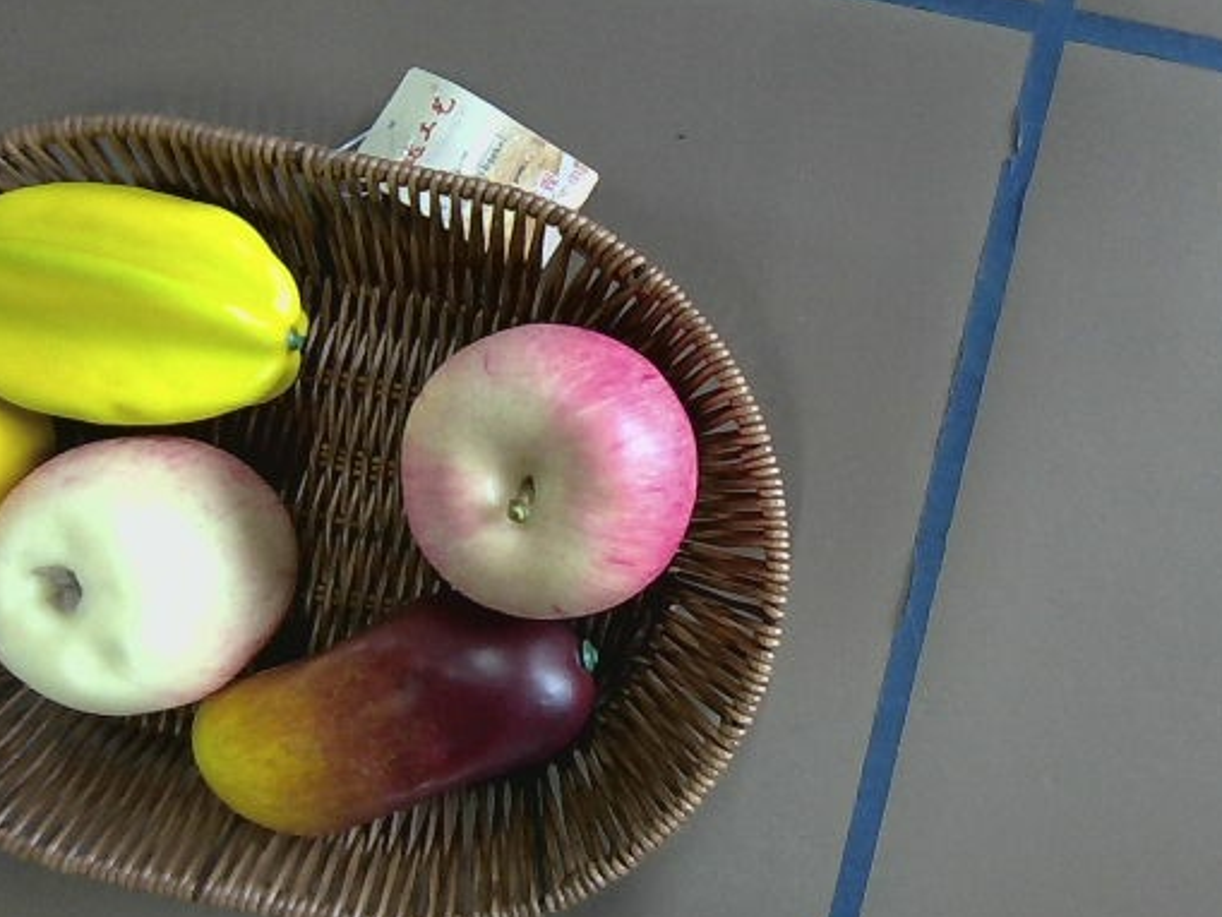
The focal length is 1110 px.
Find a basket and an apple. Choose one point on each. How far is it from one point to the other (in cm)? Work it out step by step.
Basket: at (416, 262), depth ≈ 34.3 cm
Apple: at (550, 447), depth ≈ 28.3 cm
Difference in the image plane ≈ 7.9 cm
Depth difference = 34.3 - 28.3 = 6.0 cm
Distance = √(difference in the image plane² + depth difference²) = √(7.9² + 6.0²) = 9.9 cm
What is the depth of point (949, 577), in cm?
36.7
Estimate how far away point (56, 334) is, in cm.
30.3
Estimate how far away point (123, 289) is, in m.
0.301
